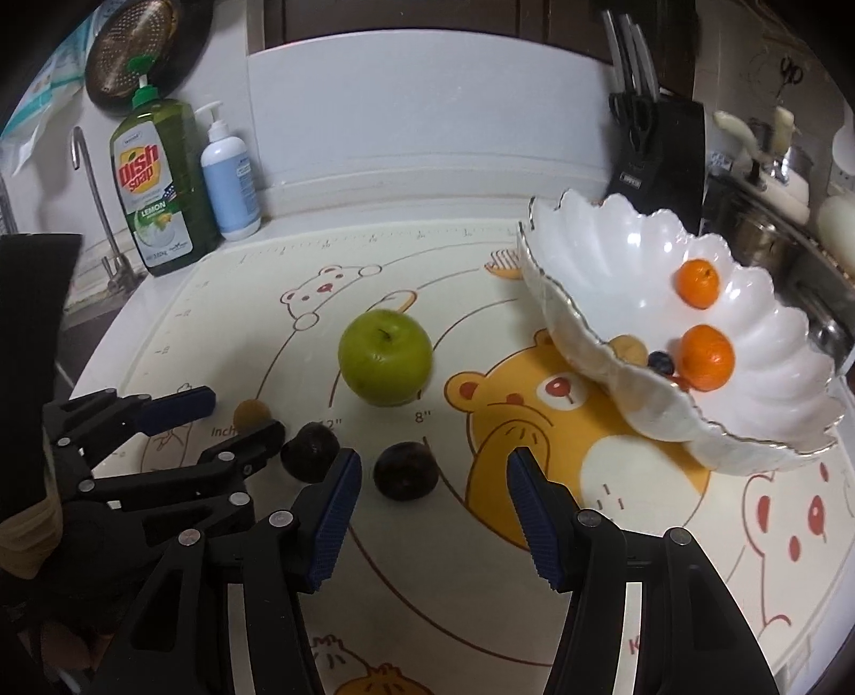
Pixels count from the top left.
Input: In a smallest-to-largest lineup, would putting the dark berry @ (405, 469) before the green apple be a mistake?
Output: no
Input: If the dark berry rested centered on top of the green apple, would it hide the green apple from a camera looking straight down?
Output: no
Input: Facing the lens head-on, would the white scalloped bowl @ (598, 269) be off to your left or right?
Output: left
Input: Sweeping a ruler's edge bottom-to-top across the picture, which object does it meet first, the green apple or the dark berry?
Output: the dark berry
